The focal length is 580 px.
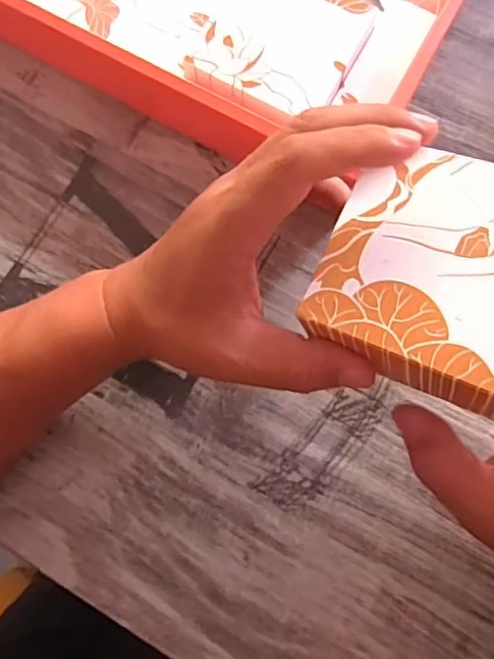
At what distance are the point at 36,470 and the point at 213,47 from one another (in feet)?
0.863

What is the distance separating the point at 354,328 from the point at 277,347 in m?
0.033

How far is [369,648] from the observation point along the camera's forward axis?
0.333 metres

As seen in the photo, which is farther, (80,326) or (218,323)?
(80,326)

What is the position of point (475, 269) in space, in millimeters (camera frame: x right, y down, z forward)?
(84, -23, 213)

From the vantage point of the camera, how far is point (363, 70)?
33.5 cm

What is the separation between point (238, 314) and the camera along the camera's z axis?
24.2 cm

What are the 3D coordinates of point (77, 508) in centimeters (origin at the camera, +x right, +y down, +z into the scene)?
(-9.4, 9.7, 34.2)

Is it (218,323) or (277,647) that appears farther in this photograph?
(277,647)

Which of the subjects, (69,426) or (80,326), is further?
(69,426)

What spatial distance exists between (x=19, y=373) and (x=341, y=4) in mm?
269

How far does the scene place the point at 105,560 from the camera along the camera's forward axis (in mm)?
339

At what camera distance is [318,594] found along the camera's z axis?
33.7cm

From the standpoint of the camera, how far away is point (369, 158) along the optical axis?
0.204 metres

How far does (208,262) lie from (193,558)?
0.601 ft

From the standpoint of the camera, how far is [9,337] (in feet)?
0.902

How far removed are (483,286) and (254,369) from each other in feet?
0.304

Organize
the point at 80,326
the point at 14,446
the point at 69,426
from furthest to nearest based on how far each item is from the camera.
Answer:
the point at 69,426 > the point at 14,446 > the point at 80,326

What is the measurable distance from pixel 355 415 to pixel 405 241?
14.8 centimetres

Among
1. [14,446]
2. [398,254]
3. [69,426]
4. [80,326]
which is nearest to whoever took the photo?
[398,254]

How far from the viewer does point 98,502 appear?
1.125 feet

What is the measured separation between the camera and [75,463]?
0.346 m

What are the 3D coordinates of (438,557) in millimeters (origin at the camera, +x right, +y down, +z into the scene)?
(104, 120, 337)
